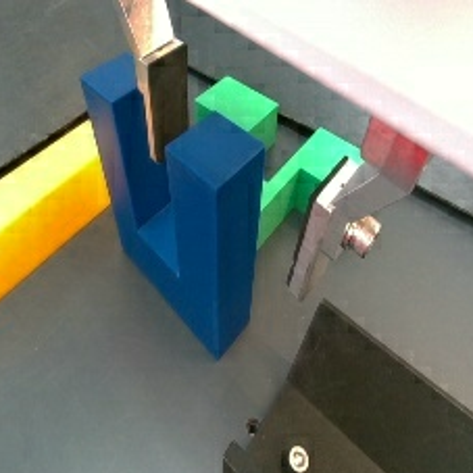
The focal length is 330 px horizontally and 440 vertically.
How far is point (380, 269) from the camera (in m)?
0.229
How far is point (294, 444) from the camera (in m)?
0.166
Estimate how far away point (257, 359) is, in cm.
19.8
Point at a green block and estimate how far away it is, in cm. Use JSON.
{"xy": [246, 109], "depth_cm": 28.0}
